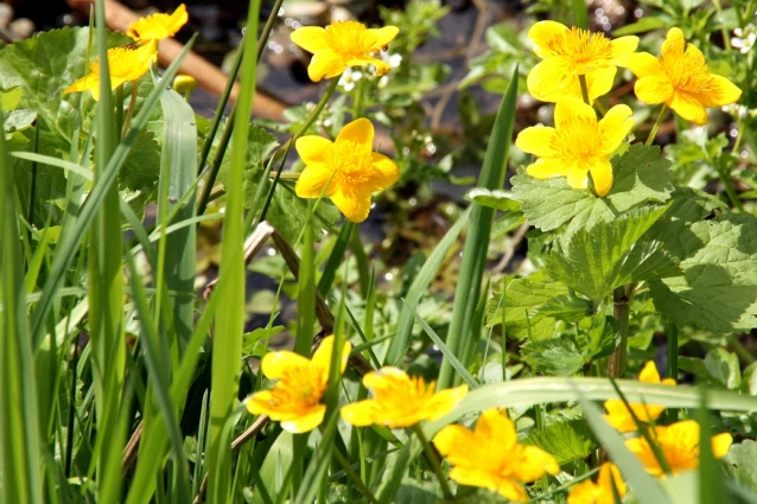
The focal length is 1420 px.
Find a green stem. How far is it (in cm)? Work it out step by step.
Pixel: (296, 138)
Edges: (255, 223), (338, 75)
Span in pixels = √((338 − 255)² + (223 − 75)²) = 170 px
Actual span ≈ 6.2 cm
Depth = focal length × actual span ÷ span in pixels = 1420 × 6.2 ÷ 170 = 51.8 cm
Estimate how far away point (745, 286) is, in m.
0.49
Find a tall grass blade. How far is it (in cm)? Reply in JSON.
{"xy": [235, 260], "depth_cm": 42.0}
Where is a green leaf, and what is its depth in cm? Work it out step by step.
Pixel: (589, 208)
Edges: (522, 210), (670, 173)
Span in pixels = √((670 − 522)² + (210 − 173)²) = 153 px
Actual span ≈ 5.3 cm
Depth = focal length × actual span ÷ span in pixels = 1420 × 5.3 ÷ 153 = 49.2 cm
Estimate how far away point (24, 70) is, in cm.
59.7
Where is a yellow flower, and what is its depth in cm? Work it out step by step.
Pixel: (680, 80)
Edges: (629, 56), (732, 102)
Span in pixels = √((732 − 629)² + (102 − 56)²) = 113 px
Actual span ≈ 3.9 cm
Depth = focal length × actual span ÷ span in pixels = 1420 × 3.9 ÷ 113 = 49.0 cm
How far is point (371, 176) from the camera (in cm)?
49.4
